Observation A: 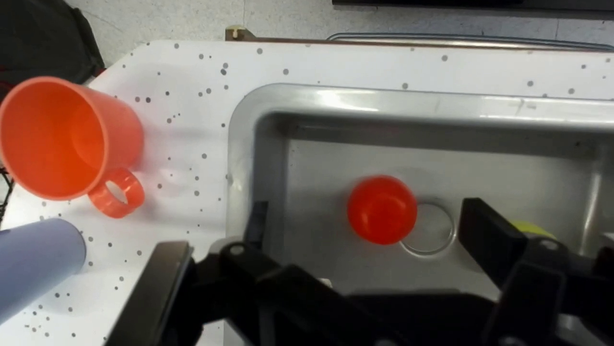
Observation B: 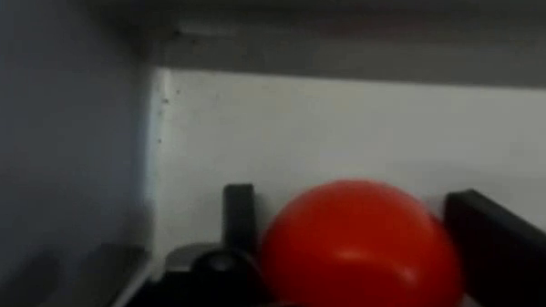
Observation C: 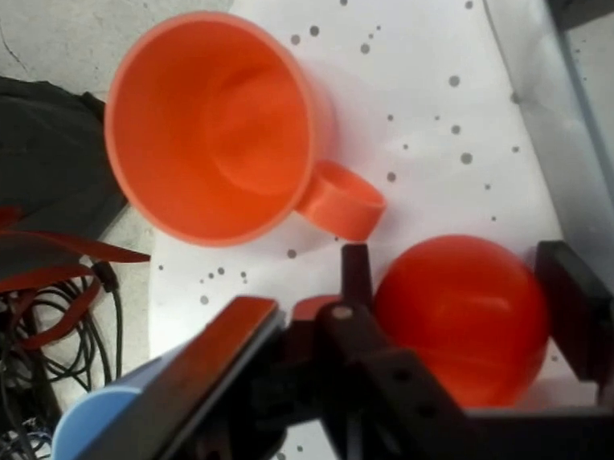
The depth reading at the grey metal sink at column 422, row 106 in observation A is 7.0 inches.
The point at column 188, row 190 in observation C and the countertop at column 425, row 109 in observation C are 2.9 inches apart.
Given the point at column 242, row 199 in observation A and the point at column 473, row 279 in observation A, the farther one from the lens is the point at column 473, row 279 in observation A.
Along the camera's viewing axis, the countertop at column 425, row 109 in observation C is 6.7 inches out.
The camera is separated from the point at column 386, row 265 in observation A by 9.8 inches.
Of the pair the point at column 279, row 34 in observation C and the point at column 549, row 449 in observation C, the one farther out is the point at column 279, row 34 in observation C.
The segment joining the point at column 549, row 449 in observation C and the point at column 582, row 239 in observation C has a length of 3.3 inches.
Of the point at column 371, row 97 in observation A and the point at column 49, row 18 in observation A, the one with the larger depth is the point at column 49, row 18 in observation A.
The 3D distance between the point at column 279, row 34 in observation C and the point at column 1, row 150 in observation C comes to 21.9 inches.
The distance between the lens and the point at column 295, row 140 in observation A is 9.9 inches.
